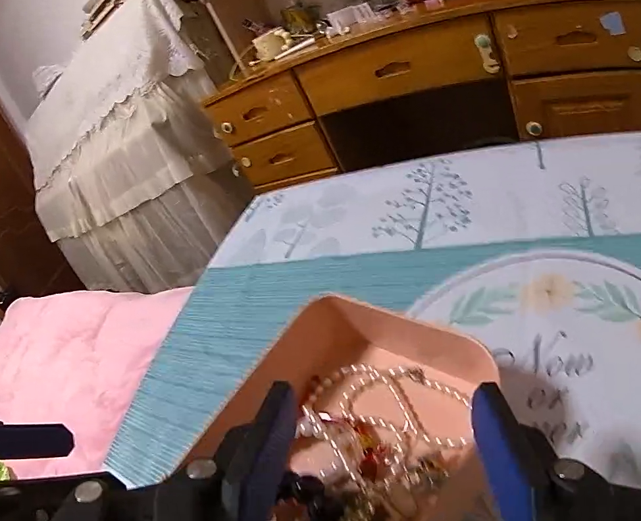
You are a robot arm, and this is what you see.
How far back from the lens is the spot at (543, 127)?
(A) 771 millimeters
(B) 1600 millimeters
A
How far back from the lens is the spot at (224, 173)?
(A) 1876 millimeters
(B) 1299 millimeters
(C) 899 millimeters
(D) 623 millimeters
B
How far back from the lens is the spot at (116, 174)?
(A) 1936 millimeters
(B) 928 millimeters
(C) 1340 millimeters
C
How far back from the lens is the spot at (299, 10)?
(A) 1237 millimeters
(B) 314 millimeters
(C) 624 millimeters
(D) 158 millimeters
A
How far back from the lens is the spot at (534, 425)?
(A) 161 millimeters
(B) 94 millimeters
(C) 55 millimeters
A
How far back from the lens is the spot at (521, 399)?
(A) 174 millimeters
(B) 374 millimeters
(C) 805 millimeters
A
